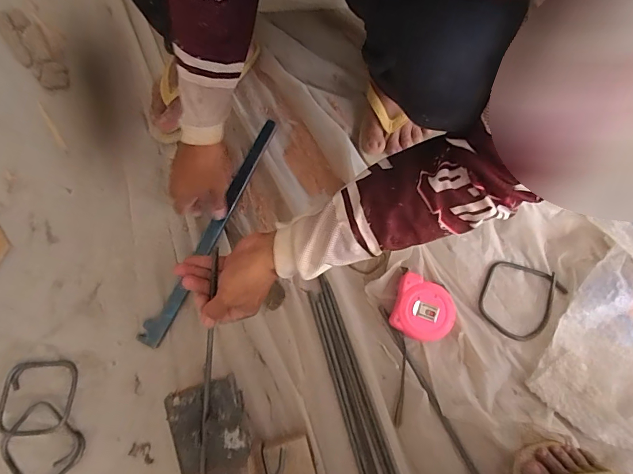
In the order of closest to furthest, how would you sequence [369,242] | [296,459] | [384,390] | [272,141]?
1. [369,242]
2. [296,459]
3. [384,390]
4. [272,141]

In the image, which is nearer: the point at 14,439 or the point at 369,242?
the point at 369,242

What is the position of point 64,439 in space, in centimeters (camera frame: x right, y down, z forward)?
(-34.2, 27.5, 53.3)

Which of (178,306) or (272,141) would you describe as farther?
(272,141)

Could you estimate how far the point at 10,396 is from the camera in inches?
21.80

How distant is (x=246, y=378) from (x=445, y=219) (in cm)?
37.0

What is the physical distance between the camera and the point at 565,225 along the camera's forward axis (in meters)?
0.611

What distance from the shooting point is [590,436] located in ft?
1.780

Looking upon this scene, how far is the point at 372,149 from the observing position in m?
0.629

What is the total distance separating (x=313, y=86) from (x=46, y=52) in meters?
0.470

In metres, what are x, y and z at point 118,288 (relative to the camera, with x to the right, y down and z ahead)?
(-0.300, 0.078, 0.594)

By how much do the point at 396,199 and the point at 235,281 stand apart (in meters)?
0.186

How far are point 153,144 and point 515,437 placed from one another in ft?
2.344

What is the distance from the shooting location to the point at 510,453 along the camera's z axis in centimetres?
54.7

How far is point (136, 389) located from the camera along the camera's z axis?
564mm

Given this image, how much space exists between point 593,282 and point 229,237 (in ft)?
1.784

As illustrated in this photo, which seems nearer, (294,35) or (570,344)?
(570,344)

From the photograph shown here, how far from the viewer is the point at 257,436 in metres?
0.544

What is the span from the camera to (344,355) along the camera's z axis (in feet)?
1.894

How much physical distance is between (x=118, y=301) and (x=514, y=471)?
609mm

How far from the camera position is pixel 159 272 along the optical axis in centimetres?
60.0

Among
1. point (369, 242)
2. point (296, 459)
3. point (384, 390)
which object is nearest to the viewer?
point (369, 242)

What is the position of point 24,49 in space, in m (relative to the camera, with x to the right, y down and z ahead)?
(-0.510, -0.328, 0.687)
